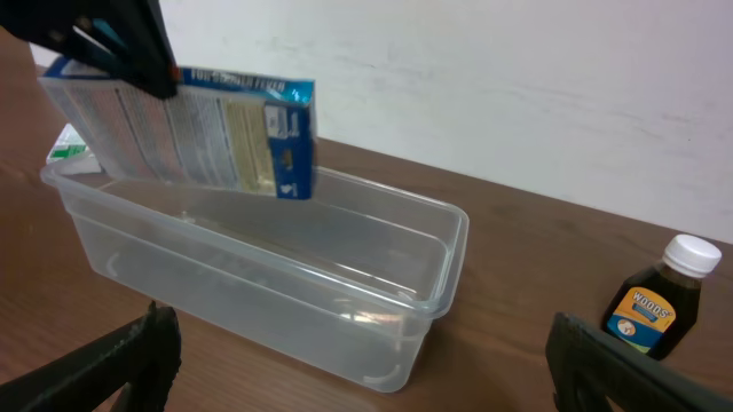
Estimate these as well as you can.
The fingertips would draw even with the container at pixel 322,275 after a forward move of 11.3 cm.
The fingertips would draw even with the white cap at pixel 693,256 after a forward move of 15.7 cm.
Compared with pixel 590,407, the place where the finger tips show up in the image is higher.
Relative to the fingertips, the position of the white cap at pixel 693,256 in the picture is higher.
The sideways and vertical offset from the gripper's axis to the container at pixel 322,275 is 2.5 cm left and 6.0 cm down.
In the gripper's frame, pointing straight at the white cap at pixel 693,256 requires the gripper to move down.
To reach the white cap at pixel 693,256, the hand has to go right.
